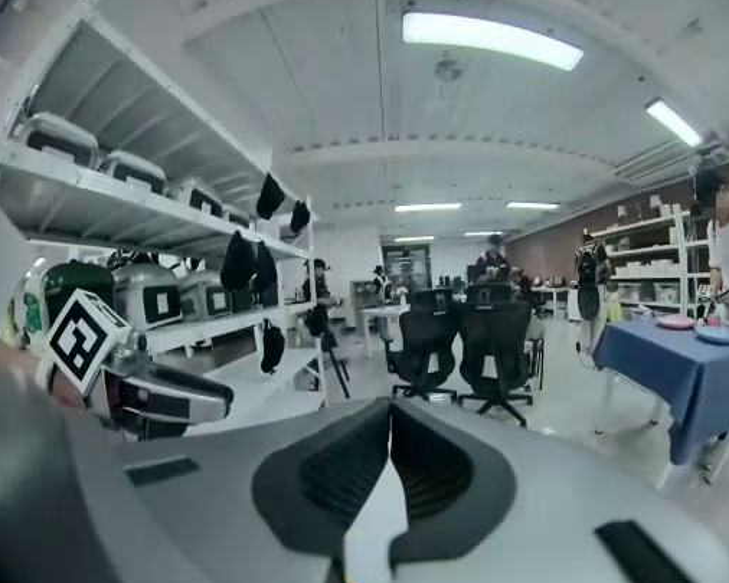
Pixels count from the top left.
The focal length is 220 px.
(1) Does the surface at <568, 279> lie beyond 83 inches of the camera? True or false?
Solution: True
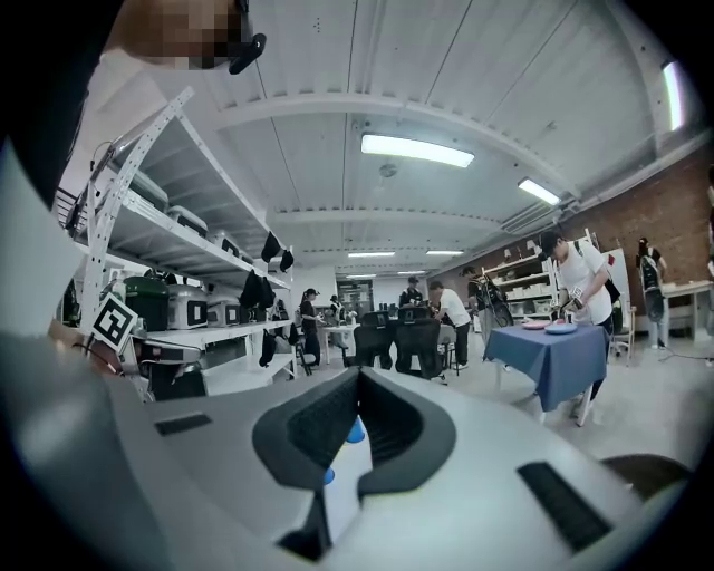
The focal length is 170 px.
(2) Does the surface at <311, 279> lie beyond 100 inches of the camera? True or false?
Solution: True
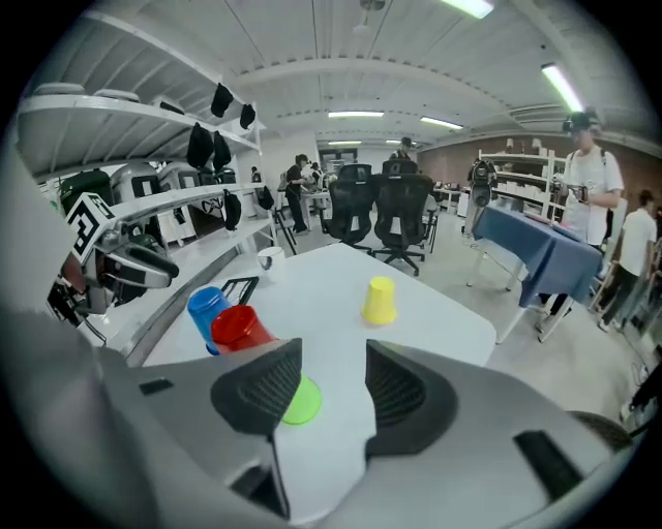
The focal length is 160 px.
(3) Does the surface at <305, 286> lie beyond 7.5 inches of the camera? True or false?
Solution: True
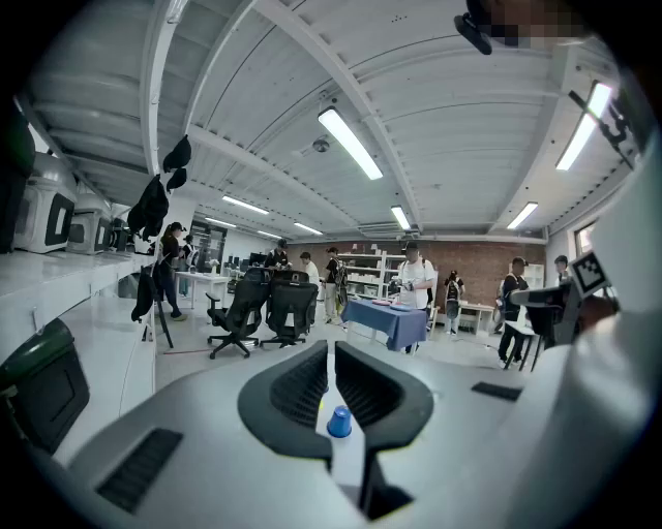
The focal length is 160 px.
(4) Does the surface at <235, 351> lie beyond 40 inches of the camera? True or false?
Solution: True
